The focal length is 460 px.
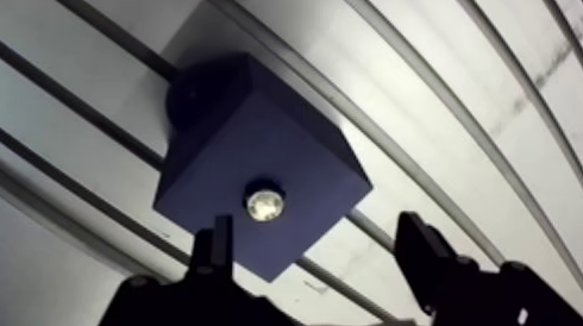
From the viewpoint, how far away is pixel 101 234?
0.954ft

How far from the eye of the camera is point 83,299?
0.985 feet

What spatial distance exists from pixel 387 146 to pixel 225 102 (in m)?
0.124

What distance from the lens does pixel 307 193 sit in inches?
8.31

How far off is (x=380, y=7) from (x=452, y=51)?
55mm

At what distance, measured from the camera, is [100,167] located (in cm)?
26.6

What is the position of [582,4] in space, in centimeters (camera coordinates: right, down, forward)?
(20.5, -11.0, 25.7)

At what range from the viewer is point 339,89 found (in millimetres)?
265

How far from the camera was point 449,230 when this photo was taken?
0.324m

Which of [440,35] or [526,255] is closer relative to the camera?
[440,35]

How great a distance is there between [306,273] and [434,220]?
101 millimetres

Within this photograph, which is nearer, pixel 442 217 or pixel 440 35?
pixel 440 35

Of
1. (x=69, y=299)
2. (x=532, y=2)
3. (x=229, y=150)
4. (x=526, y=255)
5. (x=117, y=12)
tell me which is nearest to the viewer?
(x=229, y=150)

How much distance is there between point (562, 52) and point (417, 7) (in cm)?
11.9

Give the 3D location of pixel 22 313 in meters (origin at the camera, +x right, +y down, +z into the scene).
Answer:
(-0.211, 0.119, 0.301)

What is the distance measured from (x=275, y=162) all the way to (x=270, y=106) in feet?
0.085

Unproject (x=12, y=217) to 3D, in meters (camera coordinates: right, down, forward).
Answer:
(-0.184, 0.035, 0.261)

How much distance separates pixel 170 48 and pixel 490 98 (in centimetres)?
20.3

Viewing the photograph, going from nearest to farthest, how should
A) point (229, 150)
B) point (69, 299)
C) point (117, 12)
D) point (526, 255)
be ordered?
point (229, 150) → point (117, 12) → point (69, 299) → point (526, 255)

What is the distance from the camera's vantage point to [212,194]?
0.205 meters

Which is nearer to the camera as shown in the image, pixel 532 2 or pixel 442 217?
pixel 532 2

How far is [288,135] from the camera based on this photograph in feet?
0.646

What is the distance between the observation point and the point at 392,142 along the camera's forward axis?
0.292m
